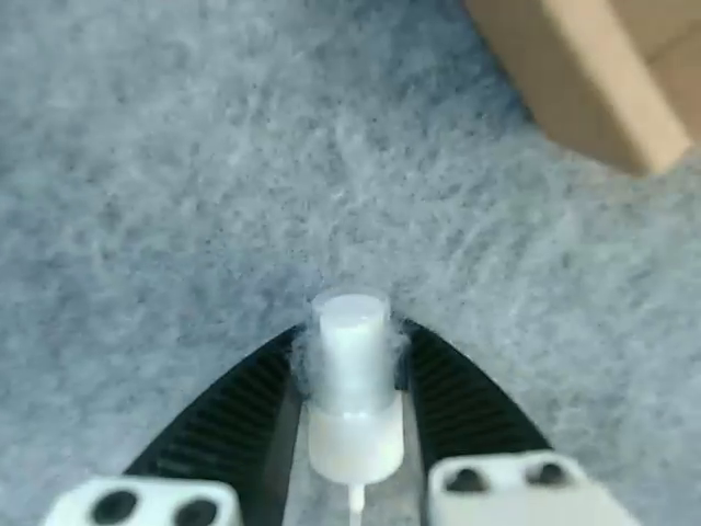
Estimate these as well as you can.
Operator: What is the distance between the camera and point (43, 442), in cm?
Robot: 13.2 cm.
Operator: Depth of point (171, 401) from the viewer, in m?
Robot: 0.127 m.
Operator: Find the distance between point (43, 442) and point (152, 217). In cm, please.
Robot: 7.4 cm.
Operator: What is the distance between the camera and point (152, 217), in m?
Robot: 0.108 m.
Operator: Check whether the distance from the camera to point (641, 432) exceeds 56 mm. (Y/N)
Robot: Y.
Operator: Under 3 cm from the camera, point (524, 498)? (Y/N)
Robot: N.
